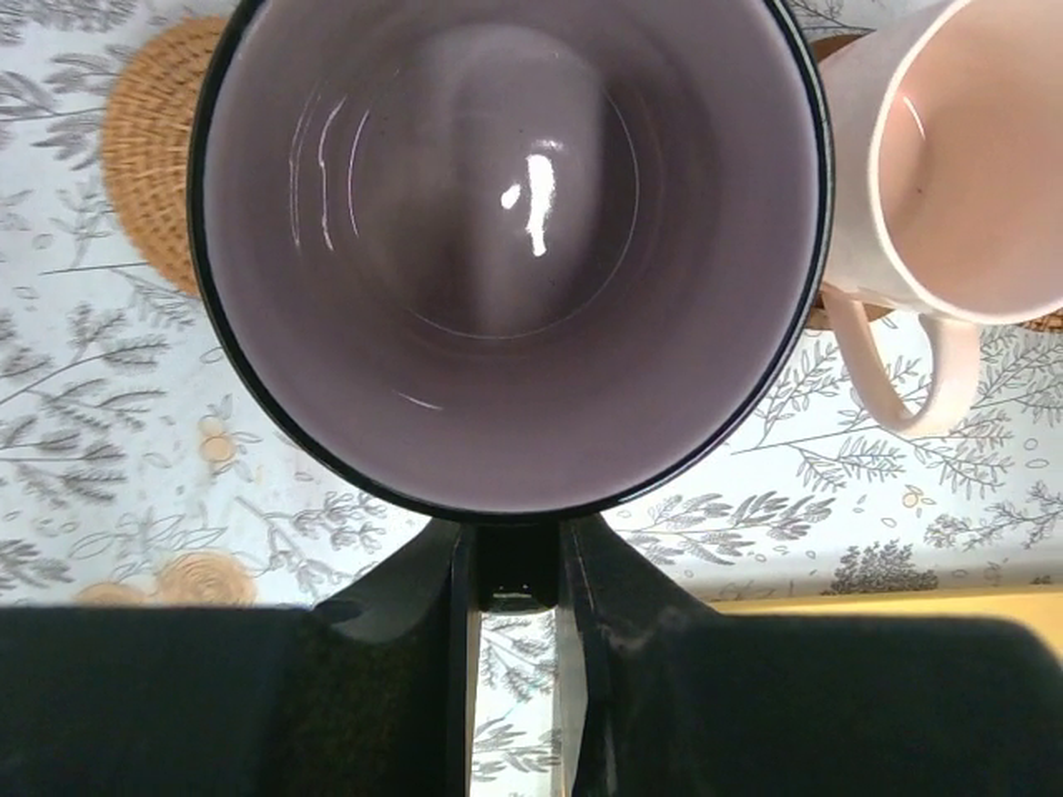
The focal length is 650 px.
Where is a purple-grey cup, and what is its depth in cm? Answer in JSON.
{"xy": [497, 249], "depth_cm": 12.8}
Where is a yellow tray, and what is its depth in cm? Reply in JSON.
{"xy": [896, 598], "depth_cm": 30.7}
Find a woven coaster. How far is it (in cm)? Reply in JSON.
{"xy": [148, 158], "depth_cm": 22.5}
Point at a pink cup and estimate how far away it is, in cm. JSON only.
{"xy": [974, 166], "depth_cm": 22.0}
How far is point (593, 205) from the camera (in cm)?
12.7
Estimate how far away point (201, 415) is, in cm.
25.4
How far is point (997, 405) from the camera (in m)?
0.292
